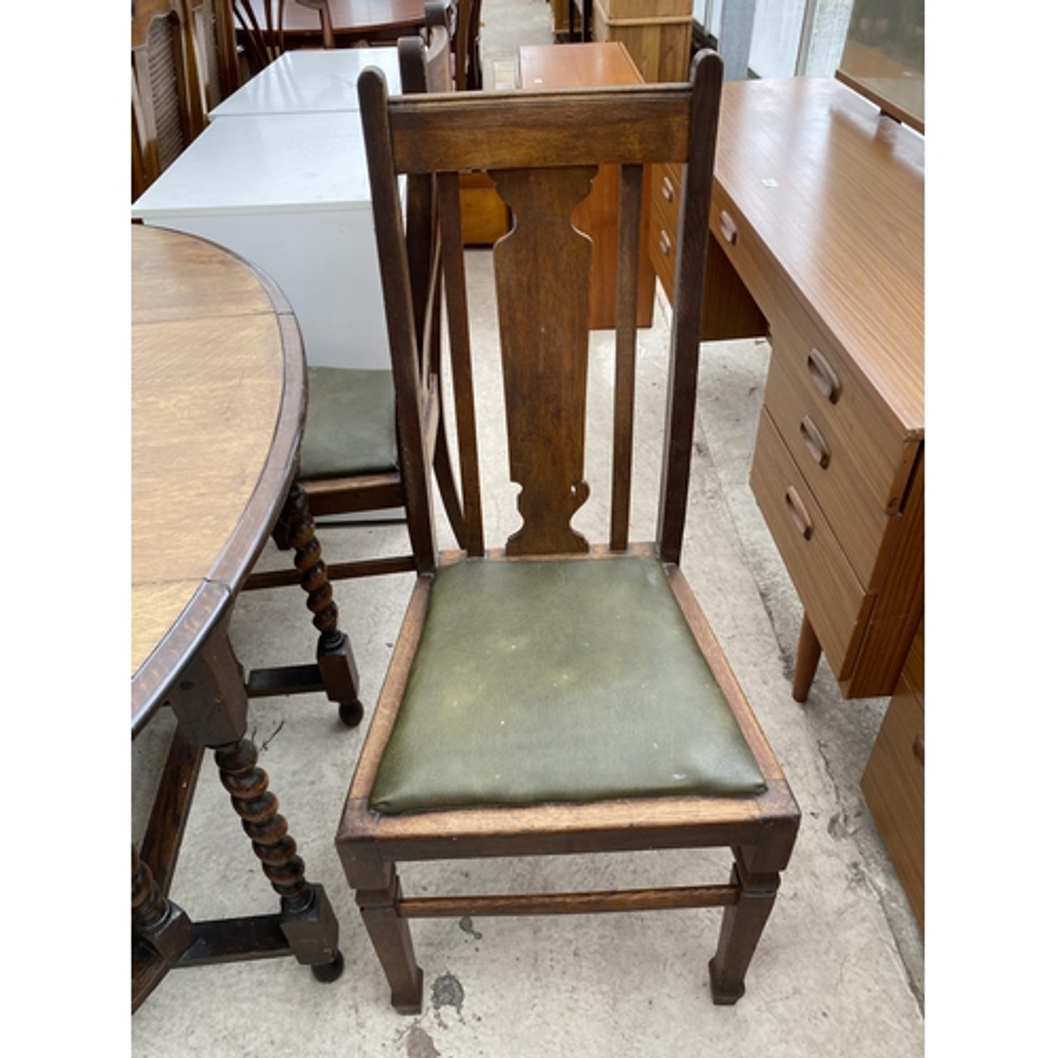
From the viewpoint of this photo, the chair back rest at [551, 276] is 1.39 meters away.
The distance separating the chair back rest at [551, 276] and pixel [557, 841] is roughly 0.67 meters.
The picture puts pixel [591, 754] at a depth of 1.30 meters.
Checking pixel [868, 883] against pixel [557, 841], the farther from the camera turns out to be pixel [868, 883].
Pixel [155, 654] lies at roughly 1.05 meters from the camera.
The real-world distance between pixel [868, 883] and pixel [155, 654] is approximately 1.16 meters.
